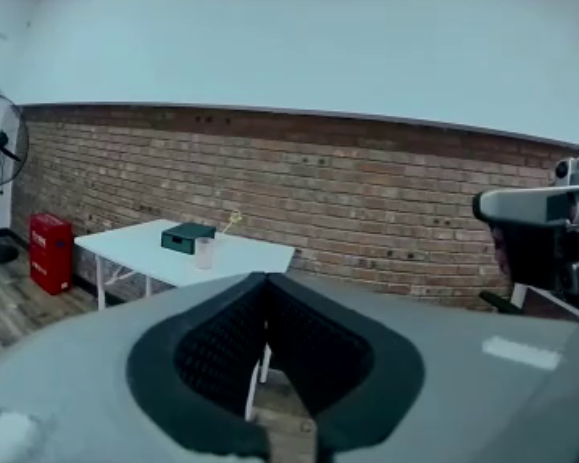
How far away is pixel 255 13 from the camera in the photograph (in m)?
0.902

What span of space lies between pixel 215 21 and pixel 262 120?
625 millimetres

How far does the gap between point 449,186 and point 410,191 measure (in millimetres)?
206

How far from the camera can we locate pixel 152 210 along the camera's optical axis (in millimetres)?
1353

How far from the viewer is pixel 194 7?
3.023 feet

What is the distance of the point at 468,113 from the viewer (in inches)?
35.90

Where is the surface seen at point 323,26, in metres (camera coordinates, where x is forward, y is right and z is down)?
(0.885, 0.194, -0.949)

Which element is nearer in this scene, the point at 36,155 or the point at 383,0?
the point at 383,0

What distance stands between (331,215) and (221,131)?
73.3 centimetres

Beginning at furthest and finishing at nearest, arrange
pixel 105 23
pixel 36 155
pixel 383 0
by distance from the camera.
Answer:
pixel 36 155, pixel 105 23, pixel 383 0

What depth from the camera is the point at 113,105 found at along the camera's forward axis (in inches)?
49.38

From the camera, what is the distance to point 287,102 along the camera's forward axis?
99.5 centimetres

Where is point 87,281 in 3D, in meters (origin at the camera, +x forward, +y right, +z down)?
(1.591, -1.530, 0.491)

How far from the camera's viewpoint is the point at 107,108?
1.268 metres

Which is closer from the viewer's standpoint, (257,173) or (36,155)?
(257,173)

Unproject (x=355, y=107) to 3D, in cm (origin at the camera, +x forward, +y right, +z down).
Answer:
(96.5, 30.7, -53.0)

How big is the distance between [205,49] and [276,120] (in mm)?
554

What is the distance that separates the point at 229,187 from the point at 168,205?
410 millimetres

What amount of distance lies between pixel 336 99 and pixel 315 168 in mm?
354

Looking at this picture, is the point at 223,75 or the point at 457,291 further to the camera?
the point at 457,291

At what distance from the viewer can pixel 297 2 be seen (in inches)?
34.03

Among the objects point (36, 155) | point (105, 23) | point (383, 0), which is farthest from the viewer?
point (36, 155)

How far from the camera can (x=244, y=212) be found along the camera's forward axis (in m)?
1.272
